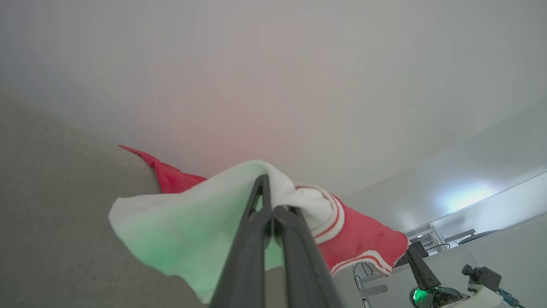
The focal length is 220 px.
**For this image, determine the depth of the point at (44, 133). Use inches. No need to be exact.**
7 in.

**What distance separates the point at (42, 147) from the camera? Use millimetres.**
170 mm.

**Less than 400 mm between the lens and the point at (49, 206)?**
Yes.

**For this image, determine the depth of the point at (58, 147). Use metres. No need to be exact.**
0.18 m.

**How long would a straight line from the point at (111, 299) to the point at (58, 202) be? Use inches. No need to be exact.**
3 in.

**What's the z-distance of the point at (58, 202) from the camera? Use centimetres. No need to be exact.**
16 cm.

